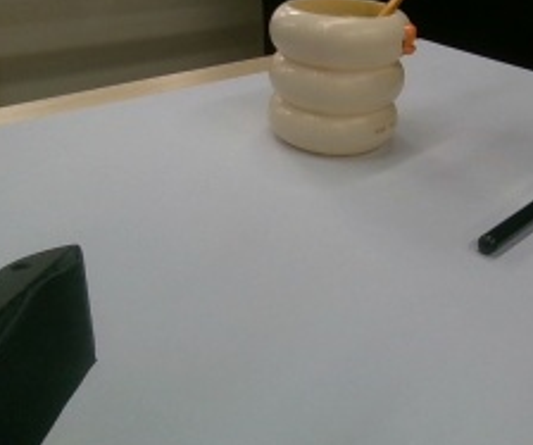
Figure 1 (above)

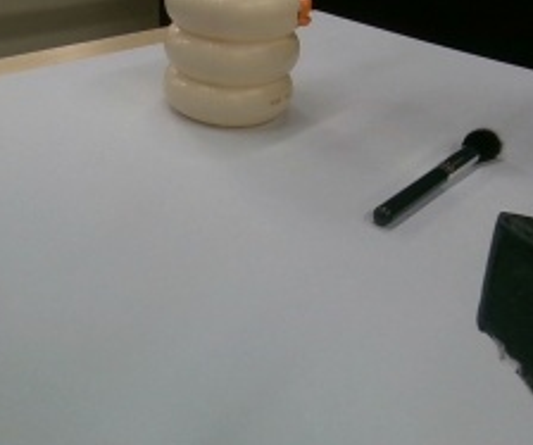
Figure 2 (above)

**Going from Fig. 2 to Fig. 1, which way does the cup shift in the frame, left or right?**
right

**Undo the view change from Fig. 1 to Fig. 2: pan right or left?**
left

